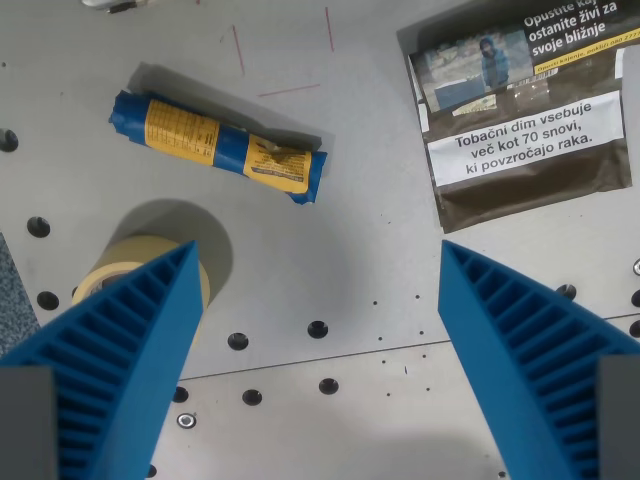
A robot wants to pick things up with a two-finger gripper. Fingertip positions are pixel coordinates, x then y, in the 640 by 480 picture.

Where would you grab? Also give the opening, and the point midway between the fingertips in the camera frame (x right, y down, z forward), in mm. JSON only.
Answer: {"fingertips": [[215, 173], [232, 106]], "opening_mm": 53, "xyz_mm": [-73, -77, 443]}

